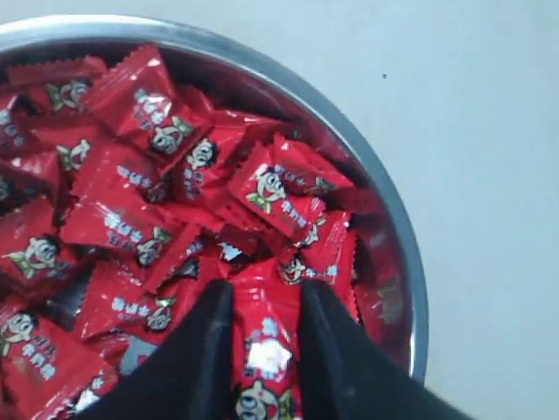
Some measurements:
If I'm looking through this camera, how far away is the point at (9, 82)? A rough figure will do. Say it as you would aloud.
Fifteen centimetres.
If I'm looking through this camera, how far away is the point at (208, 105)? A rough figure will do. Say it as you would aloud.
Eighteen centimetres.
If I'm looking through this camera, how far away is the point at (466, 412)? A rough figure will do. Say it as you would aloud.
Twenty-six centimetres.
